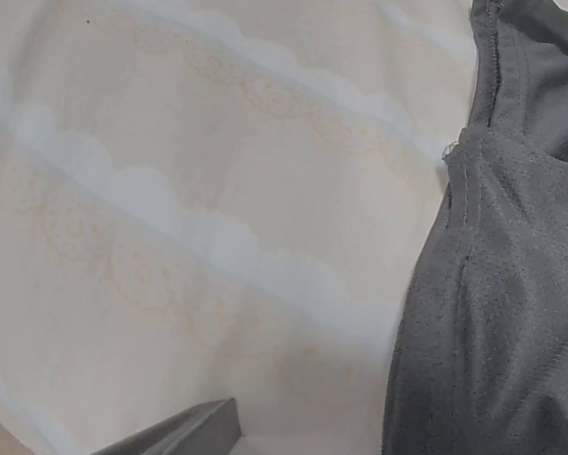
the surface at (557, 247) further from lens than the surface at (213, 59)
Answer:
nope
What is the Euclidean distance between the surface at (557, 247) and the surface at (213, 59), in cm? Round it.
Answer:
15
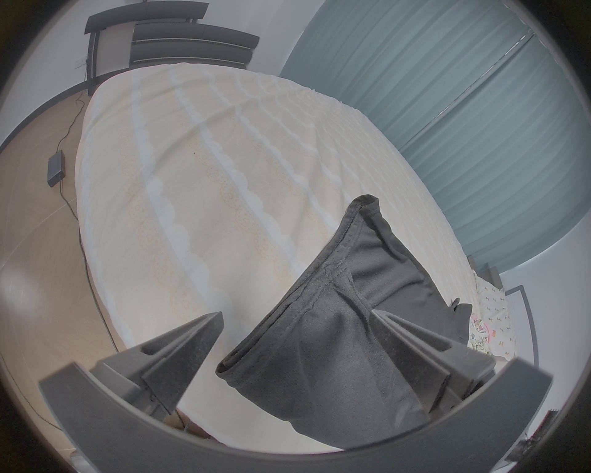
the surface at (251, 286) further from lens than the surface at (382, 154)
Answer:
nope
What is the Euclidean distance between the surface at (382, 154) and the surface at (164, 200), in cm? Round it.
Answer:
71
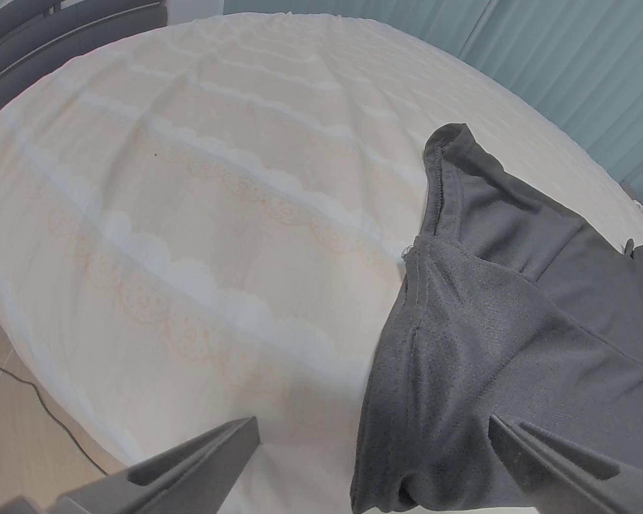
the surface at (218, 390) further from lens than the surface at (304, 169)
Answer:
nope
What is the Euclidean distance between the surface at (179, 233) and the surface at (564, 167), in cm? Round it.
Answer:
67
